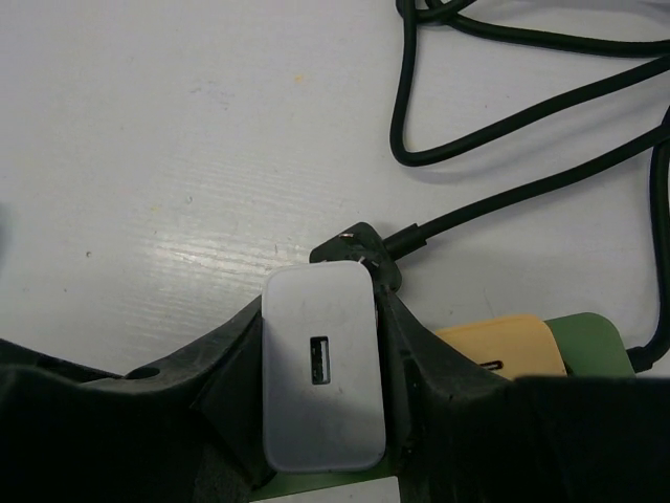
What's your best estimate of how long the white USB charger plug seen at [319, 362] is? In cm, please. Leave out the unit. 5.4
How far is it from the black plug seen at [362, 246] over to the white USB charger plug seen at [319, 362]? In cm, please. Leave out the unit. 7.4
Between the black plug seen at [362, 246] and the white USB charger plug seen at [319, 362], which is at greater depth? black plug
Confirm or deny: the white USB charger plug seen at [319, 362] is wider than 1.5 cm. yep
